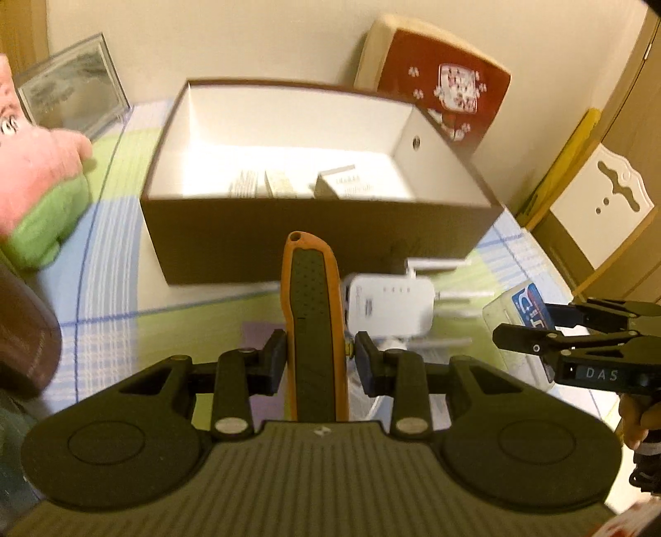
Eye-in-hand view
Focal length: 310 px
How far into the scene is the orange utility knife at (314, 326), counting from the camera?
It's about 0.150 metres away.
Now determine: point (195, 495) or the small packets at (286, 185), which is farther from the camera?
My answer is the small packets at (286, 185).
Which is the more distant of the white router at (388, 308) and point (324, 309)?
The white router at (388, 308), it's more distant.
Would you say point (372, 217) or point (225, 29) is farther from the camera?
That's point (225, 29).
How much distance separates the camera from point (568, 360)?
Around 0.124 metres.
